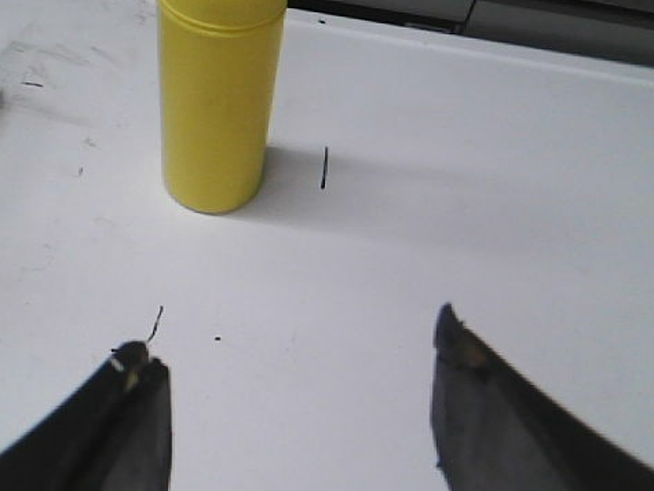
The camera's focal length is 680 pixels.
> Range to the surface at [222, 359]? Report lengths in centimetres.
About 36.5 cm.
> Find out if the surface at [26, 296] is farther than 90 cm from the camera
Write 1 for yes and 0 for no.
0
> Guess how far the surface at [444, 179] is from the lens. Report lengths in centimetres.
Estimated at 46.8 cm.
> how far is it the surface at [444, 179] to the surface at [142, 391]
Report lengths in centimetres.
roughly 39.1 cm
> How far is the surface at [233, 14] from me, looking through this camera? Report lengths in centimetres.
29.0 cm or so.
> Tell me the distance from the viewpoint to the surface at [209, 259]. Report lengths in centimetres.
Estimated at 39.8 cm.
> Quick check: how far is the surface at [209, 259] from the surface at [26, 296]? Report lengths in centimetres.
Around 10.2 cm, point to point.
